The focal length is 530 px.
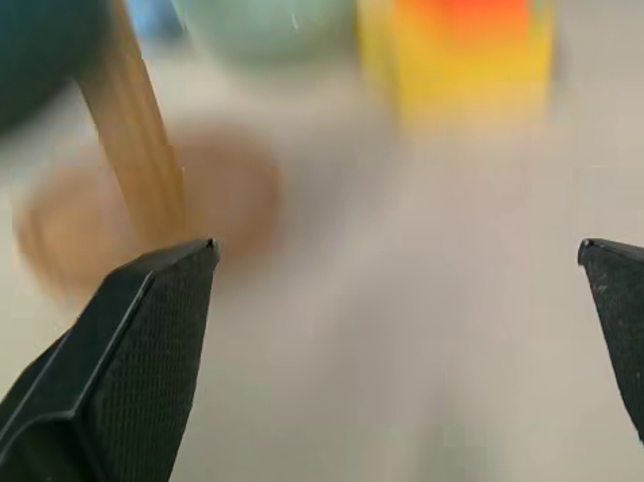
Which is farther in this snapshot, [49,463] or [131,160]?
[131,160]

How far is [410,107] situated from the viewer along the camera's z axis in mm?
338

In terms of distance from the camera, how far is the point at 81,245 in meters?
0.256

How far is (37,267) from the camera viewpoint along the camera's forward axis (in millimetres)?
250

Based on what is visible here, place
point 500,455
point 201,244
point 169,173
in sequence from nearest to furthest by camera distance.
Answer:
point 201,244, point 500,455, point 169,173

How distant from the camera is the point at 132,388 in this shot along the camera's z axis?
0.220 ft

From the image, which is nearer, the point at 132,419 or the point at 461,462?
the point at 132,419

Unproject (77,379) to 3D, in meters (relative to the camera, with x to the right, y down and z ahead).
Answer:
(-0.027, 0.015, 0.061)

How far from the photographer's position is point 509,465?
0.539 feet

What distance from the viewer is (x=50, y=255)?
0.254m

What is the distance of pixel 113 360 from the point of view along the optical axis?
0.064 metres

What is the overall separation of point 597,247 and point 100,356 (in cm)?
8.3

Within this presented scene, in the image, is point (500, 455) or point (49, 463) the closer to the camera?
point (49, 463)

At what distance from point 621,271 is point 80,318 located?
0.083 meters

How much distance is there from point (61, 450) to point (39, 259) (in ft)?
0.726

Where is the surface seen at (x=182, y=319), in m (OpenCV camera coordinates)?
(-0.021, 0.012, 0.084)

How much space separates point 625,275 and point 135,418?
77 millimetres

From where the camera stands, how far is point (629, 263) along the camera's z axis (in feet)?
0.272

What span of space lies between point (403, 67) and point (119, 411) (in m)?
0.296

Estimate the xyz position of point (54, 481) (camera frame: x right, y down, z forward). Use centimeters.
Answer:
(-2.8, 2.6, 5.8)

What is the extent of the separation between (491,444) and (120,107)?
18.4cm

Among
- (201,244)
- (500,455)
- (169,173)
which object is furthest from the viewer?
(169,173)

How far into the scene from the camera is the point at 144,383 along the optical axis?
7.0cm
